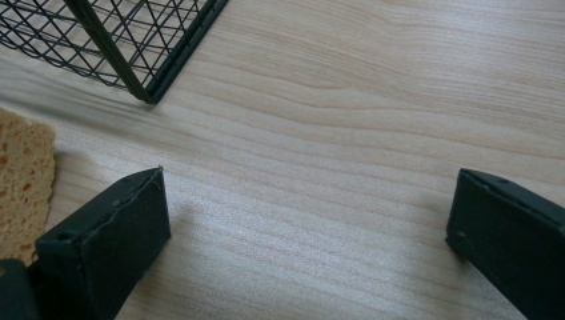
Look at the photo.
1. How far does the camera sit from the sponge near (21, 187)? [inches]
approx. 3.5 inches
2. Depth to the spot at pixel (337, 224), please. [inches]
approx. 3.8 inches
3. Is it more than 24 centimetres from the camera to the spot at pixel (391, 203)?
no
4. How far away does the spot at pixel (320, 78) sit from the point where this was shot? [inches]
approx. 4.9 inches
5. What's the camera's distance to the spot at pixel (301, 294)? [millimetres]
approx. 87 millimetres
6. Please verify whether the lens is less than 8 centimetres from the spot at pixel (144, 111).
no
